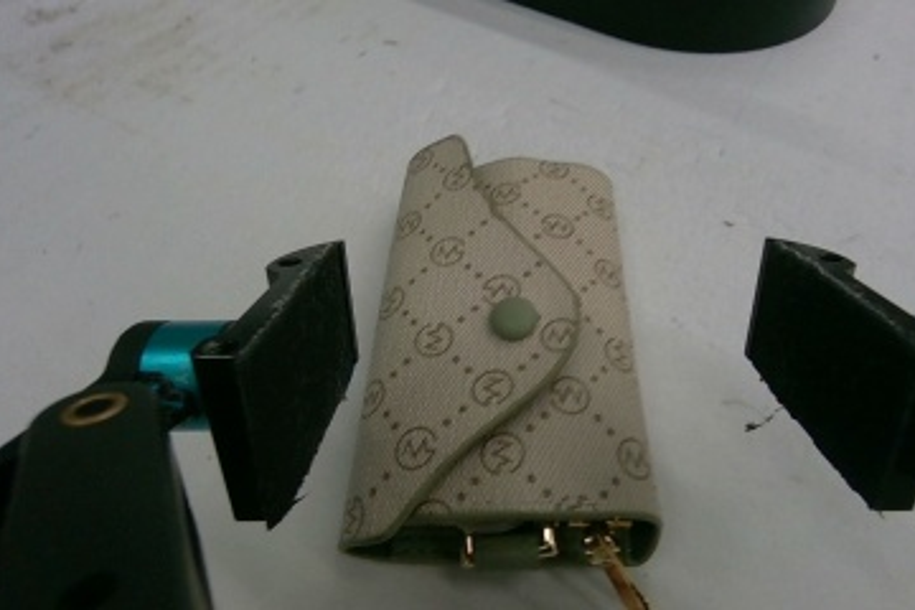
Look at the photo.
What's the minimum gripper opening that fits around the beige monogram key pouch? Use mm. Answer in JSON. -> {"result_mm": 57}
